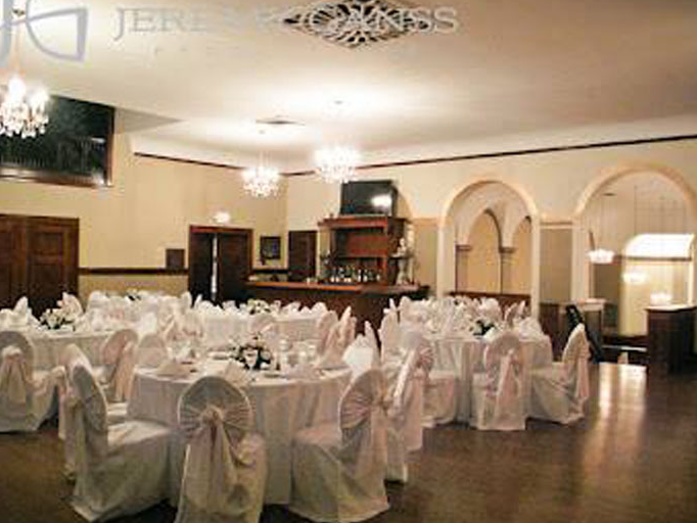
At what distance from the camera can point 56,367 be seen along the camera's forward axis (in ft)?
21.6

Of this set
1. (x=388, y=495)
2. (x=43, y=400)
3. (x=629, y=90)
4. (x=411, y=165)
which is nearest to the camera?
(x=388, y=495)

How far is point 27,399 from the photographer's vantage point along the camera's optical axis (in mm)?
6010

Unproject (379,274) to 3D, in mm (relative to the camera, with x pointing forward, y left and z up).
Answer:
(13797, -629, -258)

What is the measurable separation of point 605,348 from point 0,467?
11.9m

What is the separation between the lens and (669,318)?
9667 millimetres

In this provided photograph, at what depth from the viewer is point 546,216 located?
38.7 ft

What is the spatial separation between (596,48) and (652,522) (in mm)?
4722

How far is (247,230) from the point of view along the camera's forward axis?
15026 mm

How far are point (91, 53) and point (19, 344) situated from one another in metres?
3.40

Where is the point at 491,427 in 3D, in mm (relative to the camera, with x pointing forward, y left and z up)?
(6194, -1302, -1517)

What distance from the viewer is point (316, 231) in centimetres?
1531

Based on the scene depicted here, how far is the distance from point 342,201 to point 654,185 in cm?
743

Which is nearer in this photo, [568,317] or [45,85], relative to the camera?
[45,85]

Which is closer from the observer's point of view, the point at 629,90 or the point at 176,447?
the point at 176,447

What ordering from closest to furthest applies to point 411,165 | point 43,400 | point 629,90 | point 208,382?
point 208,382, point 43,400, point 629,90, point 411,165

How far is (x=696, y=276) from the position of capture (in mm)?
10305

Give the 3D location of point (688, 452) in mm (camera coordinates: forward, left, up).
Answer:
(5531, -2801, -1571)

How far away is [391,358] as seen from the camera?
23.4ft

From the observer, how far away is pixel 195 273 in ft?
45.9

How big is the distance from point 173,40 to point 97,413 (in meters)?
4.41

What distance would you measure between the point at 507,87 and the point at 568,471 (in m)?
5.15

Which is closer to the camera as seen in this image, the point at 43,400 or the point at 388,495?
the point at 388,495
